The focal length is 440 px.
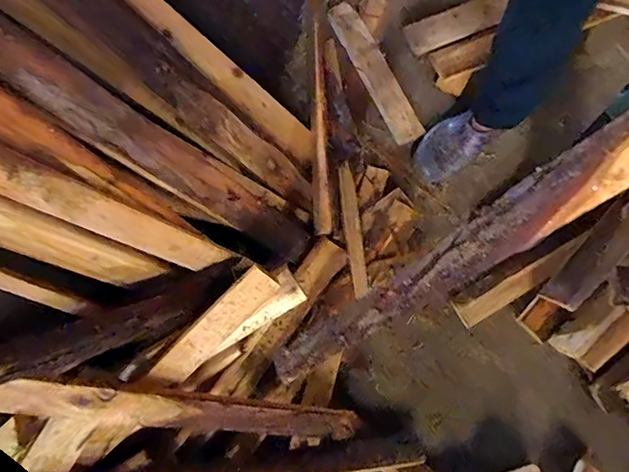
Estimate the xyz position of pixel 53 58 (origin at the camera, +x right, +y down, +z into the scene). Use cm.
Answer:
(-25.1, -17.1, 43.1)

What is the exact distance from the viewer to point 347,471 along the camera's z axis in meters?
0.58

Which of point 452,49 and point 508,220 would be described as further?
point 452,49

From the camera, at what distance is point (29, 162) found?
0.42m

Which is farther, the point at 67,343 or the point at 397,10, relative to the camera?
the point at 397,10

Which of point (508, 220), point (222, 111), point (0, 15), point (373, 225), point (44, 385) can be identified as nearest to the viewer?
point (508, 220)

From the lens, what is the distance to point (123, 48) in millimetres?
516

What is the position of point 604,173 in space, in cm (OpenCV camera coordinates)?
(19.6, -4.2, 29.3)

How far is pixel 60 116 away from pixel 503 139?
0.67 meters

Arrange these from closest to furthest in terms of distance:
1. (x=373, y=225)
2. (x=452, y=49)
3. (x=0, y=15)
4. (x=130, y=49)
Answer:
(x=0, y=15), (x=130, y=49), (x=373, y=225), (x=452, y=49)

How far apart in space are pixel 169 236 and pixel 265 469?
328 millimetres

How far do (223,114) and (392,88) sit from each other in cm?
34.3

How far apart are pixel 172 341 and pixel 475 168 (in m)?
0.56

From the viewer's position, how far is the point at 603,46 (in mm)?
809

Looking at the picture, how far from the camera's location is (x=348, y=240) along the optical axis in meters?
0.70

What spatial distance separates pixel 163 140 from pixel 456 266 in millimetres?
357

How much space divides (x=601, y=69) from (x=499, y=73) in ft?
0.69

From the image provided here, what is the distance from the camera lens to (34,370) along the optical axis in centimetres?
46.5

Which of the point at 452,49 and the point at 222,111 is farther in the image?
the point at 452,49

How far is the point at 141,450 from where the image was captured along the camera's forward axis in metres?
0.57

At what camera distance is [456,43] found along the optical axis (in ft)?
2.65

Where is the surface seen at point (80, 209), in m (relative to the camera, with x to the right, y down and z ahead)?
(-0.244, -0.027, 0.466)

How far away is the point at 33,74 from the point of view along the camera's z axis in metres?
0.42
